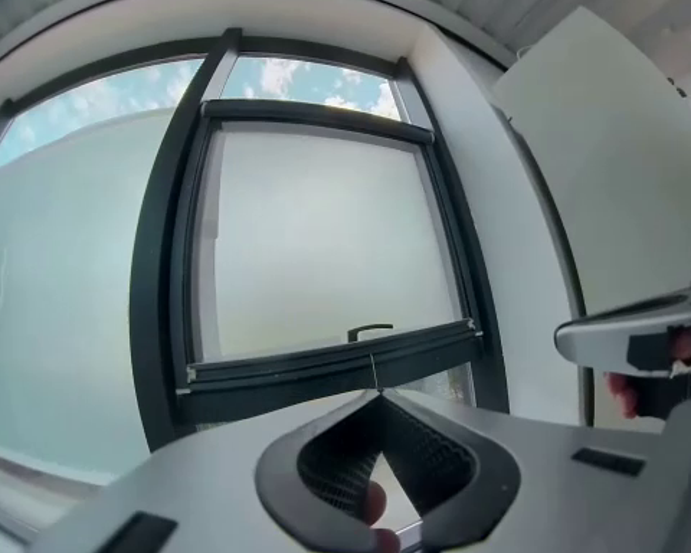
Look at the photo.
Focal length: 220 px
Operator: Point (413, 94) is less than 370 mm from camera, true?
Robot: no
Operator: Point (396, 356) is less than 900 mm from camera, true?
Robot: yes
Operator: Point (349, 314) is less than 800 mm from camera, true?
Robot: yes
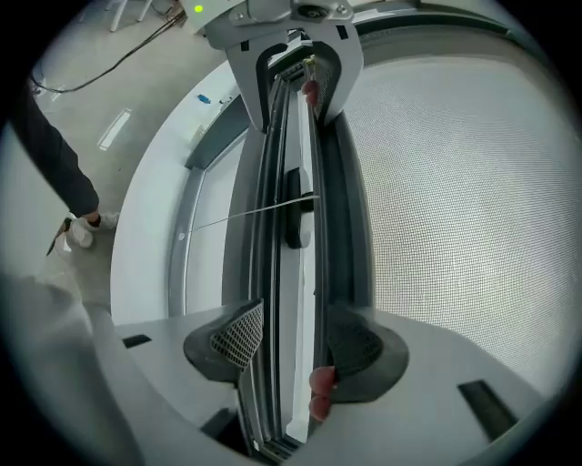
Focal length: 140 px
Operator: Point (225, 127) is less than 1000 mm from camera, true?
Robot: yes
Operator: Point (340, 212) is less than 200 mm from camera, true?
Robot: yes
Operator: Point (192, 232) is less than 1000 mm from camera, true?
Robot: yes
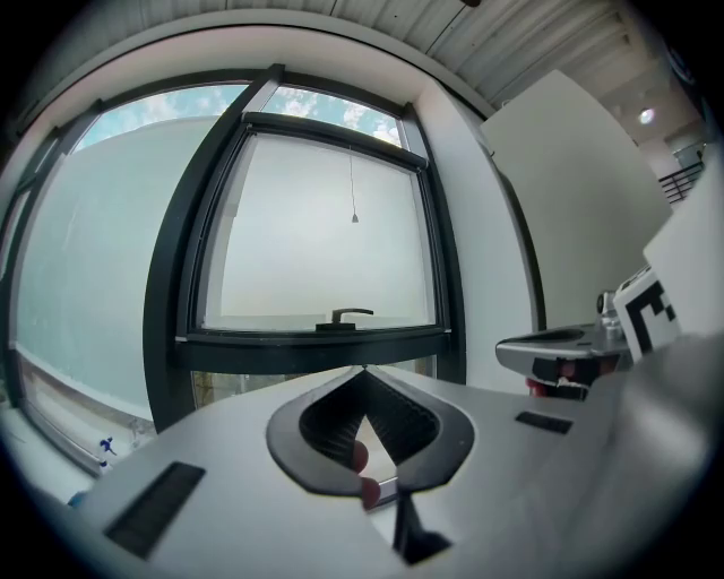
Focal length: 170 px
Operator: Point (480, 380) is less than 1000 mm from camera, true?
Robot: yes
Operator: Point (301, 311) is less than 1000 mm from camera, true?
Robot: yes
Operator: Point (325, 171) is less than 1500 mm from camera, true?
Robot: yes
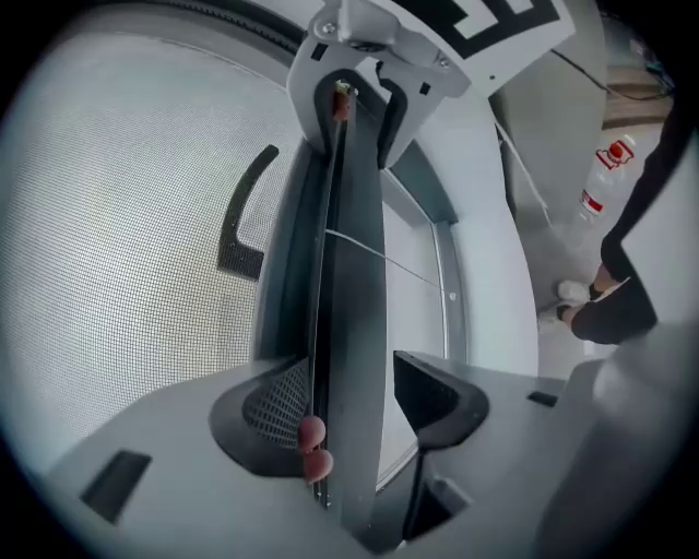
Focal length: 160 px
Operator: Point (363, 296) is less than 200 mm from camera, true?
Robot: yes
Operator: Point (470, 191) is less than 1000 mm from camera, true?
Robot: yes
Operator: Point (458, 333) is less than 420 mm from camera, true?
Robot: no
